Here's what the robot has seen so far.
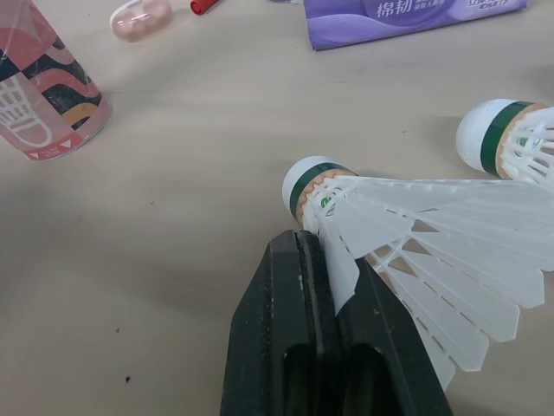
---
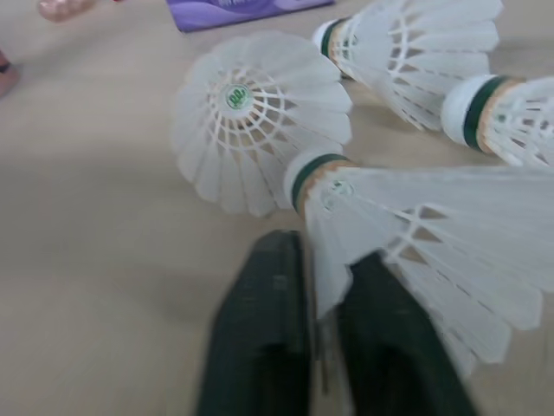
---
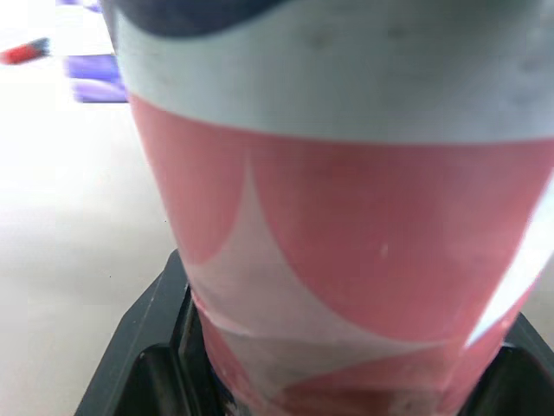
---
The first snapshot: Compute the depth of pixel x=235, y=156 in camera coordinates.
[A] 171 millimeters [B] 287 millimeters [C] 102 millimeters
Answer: A
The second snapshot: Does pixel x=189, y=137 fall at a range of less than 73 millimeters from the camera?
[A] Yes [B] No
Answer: B
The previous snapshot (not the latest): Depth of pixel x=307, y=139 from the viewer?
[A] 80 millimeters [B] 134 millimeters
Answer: B
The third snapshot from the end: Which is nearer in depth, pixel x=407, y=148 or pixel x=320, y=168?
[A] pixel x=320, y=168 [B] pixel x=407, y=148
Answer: A
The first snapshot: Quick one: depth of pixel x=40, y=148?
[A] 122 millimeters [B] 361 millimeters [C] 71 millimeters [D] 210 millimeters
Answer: D
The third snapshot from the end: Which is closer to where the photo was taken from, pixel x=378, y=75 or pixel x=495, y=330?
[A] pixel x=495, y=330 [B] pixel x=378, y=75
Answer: A
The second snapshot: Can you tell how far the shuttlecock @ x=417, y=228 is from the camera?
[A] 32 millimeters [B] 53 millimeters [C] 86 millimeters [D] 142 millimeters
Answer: C
